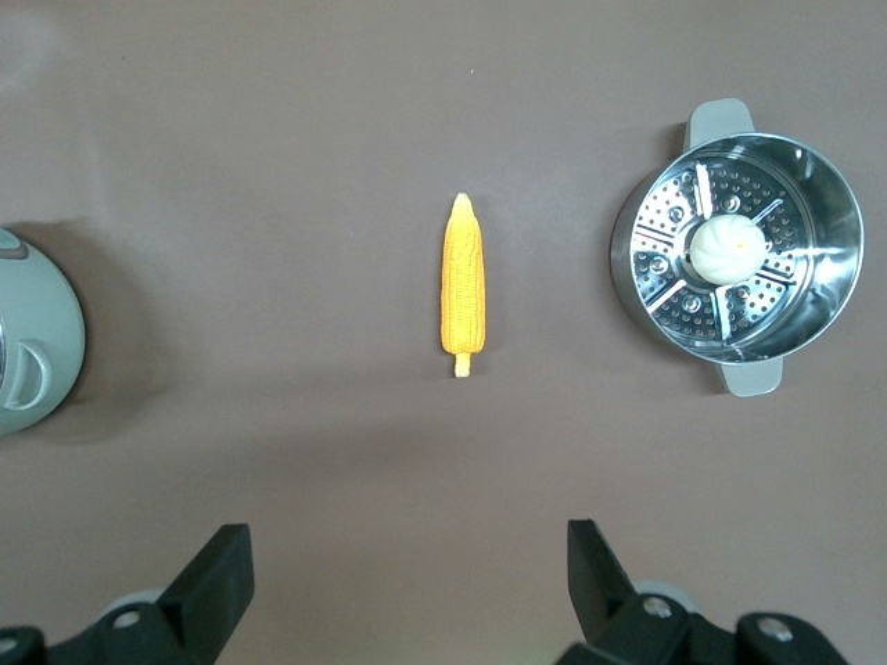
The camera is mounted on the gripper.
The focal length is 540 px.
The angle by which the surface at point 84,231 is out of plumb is 90°.
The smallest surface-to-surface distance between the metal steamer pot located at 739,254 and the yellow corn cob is 14.1 cm.
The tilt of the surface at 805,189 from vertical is 18°.
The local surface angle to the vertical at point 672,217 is 88°.
